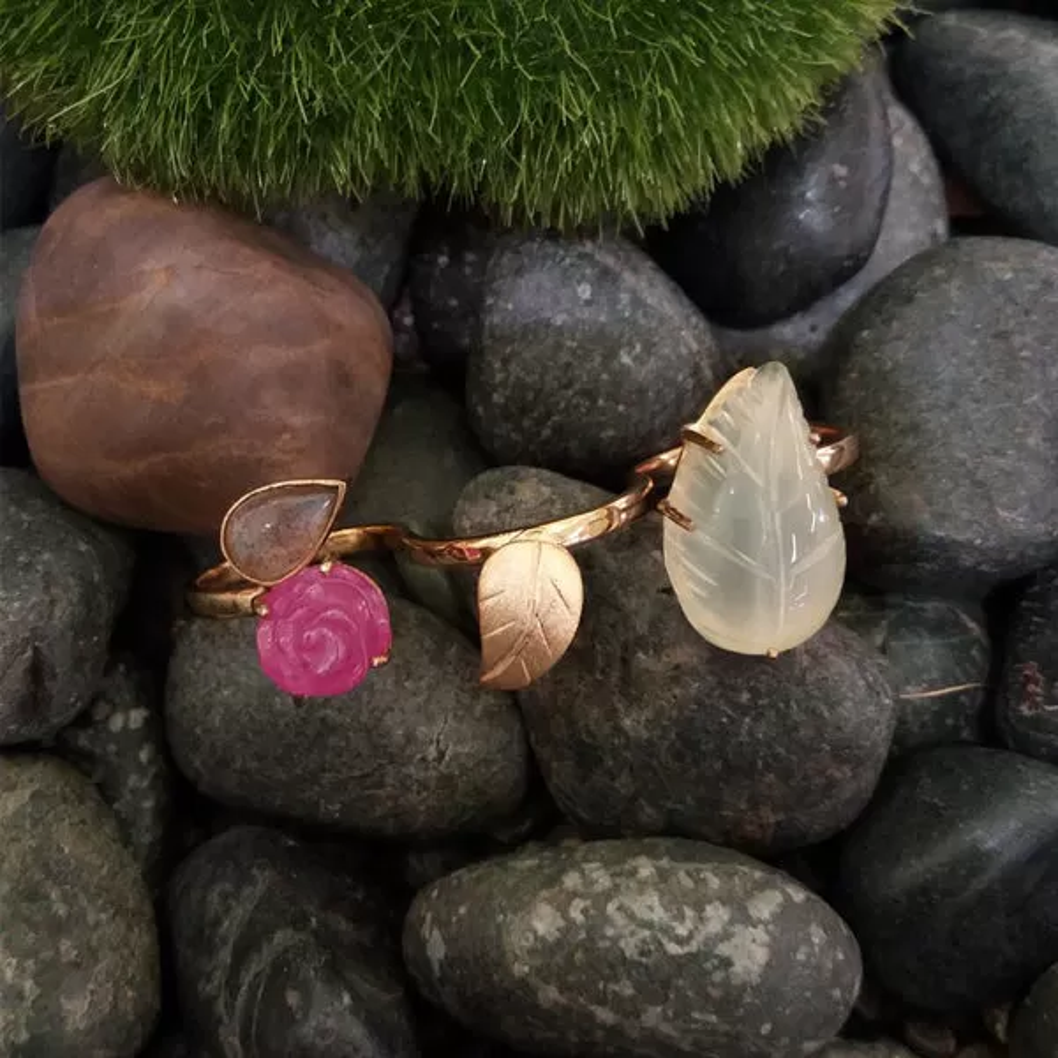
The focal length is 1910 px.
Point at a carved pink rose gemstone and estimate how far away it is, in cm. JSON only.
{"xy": [323, 632], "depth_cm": 16.3}
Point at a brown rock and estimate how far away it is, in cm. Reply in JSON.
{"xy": [189, 358], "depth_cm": 17.0}
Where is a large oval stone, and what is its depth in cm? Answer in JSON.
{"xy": [633, 953], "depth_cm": 16.1}
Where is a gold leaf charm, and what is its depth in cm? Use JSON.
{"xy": [526, 612], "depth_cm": 16.5}
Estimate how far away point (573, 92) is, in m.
0.17
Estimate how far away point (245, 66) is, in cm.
16.9
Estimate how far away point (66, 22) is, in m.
0.17
